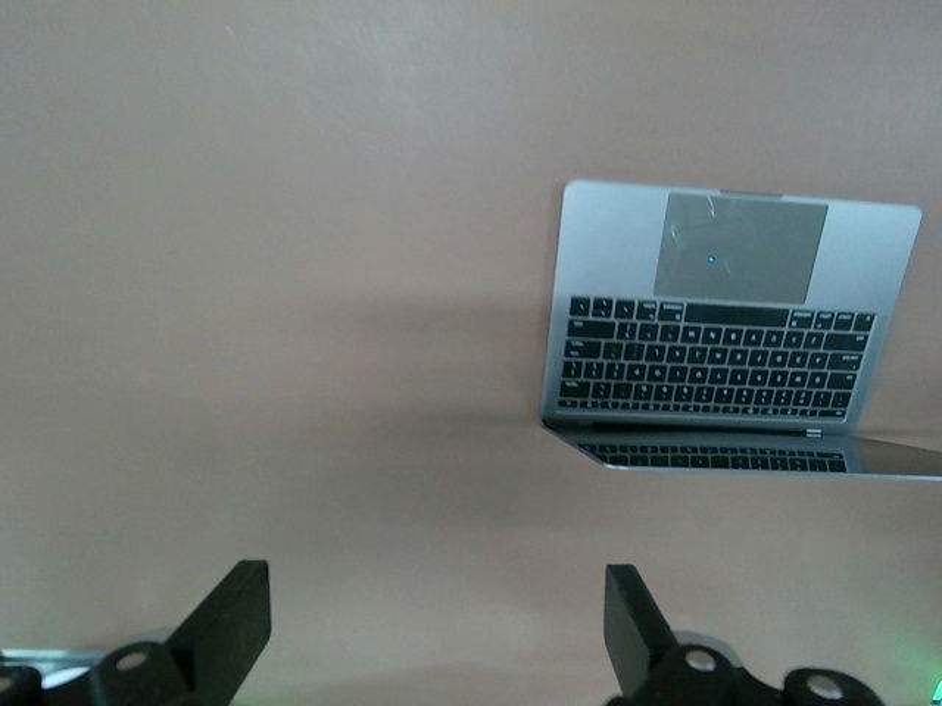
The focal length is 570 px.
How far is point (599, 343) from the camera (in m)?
0.487
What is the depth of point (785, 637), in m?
0.611
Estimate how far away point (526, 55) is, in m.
0.417
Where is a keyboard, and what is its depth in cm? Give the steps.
Pixel: (639, 356)
Edge pixels: (564, 352), (859, 369)
Apparent span = sqrt((859 - 564)^2 + (369 - 352)^2) = 295 px
True span: about 27.2 cm
Depth = focal length * true span / apparent span = 570 * 27.2 / 295 = 52.6 cm
